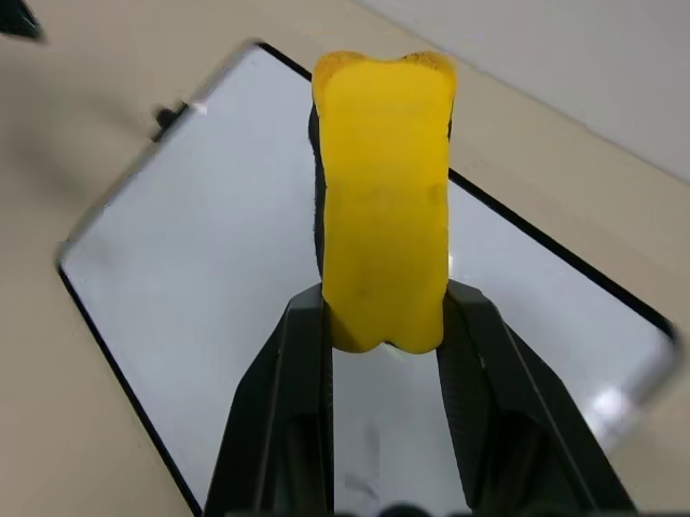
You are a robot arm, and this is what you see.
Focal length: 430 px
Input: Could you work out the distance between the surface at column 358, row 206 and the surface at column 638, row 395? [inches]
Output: 5.6 in
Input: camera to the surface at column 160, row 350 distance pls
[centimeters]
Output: 23.3 cm
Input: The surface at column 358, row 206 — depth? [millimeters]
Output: 81 mm
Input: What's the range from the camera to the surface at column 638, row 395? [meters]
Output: 0.153 m
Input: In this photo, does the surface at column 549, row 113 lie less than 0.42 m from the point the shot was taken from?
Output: yes
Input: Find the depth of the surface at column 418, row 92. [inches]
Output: 3.2 in
